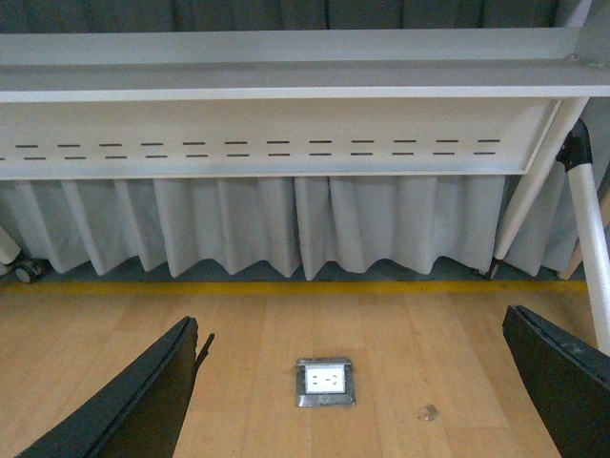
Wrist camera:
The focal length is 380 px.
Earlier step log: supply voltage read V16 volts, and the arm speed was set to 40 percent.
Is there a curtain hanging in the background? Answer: Yes, there is.
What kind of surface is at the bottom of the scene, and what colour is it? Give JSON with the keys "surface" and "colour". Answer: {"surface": "wood-look floor", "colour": "light brown"}
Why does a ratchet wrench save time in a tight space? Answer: It lets you swing the handle back without taking the wrench off the bolt.
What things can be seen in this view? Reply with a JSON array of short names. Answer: ["white table or desk frame with slots", "grey curtain", "metal plate with a pale square centre", "white pole with a black end", "dark gripper fingers", "yellow strip", "wooden floor"]
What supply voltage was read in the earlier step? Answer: V16 volts
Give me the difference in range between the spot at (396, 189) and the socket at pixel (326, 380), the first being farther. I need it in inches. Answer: Something like 5.3 inches.
